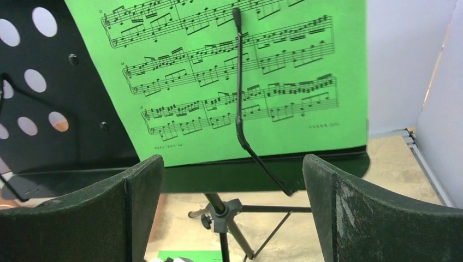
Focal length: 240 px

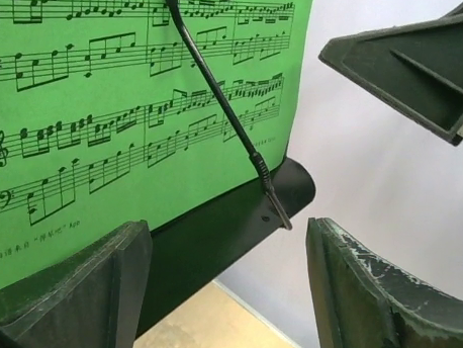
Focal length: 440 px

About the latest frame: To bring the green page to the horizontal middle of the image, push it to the right.
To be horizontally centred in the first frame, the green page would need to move right.
